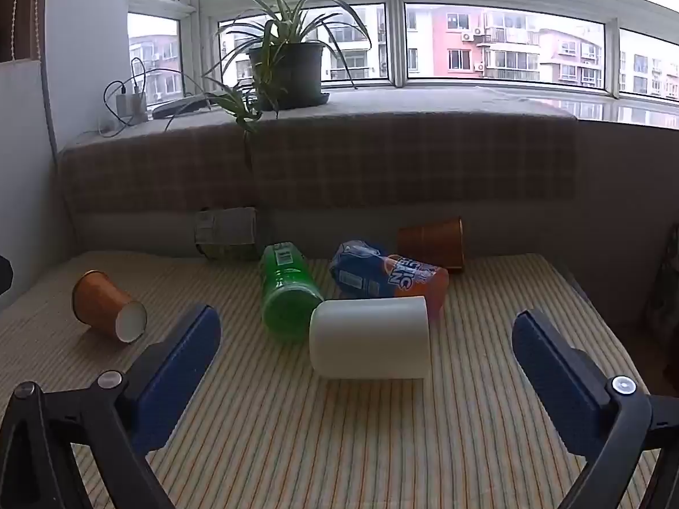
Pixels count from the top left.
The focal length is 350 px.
> After a horizontal flip of the image, would the orange-brown paper cup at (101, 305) sit on the right side of the green bottle at (292, 295)?
yes
> With the gripper at the image centre, which of its sides is less likely to bump the orange-brown paper cup, right or left?
right
